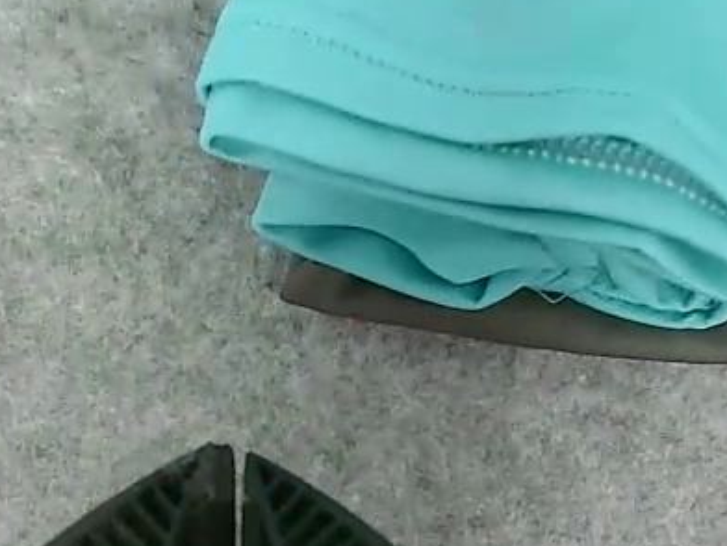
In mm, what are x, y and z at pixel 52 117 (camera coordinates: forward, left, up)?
(204, 77, 38)

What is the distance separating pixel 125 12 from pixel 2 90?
1.40 inches

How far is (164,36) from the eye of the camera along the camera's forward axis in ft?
0.69

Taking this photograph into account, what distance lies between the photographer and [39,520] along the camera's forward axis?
0.20m

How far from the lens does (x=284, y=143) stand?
15.6 centimetres

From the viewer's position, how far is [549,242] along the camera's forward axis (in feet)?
0.55

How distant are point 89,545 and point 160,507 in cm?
1.4

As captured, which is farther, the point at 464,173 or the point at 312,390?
the point at 312,390

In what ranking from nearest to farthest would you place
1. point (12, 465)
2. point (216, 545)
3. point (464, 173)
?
1. point (216, 545)
2. point (464, 173)
3. point (12, 465)

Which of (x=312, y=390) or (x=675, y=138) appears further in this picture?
(x=312, y=390)

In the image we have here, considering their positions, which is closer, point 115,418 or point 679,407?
point 115,418

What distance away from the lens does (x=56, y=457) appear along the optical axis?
0.658 ft

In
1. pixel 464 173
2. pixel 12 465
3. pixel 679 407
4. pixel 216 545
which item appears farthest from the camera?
pixel 679 407

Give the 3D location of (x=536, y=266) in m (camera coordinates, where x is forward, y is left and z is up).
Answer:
(0.173, -0.035, 0.001)

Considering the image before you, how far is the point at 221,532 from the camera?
0.12 metres

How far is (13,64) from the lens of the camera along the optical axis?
0.20 m

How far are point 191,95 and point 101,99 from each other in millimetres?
22

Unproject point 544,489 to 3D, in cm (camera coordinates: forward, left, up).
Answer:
(22.1, -4.7, -5.7)

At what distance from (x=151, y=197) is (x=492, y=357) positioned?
9.7 centimetres

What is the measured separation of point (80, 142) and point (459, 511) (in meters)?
0.14

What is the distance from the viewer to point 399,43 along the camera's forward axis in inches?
6.38

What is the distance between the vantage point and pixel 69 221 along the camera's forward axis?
204mm
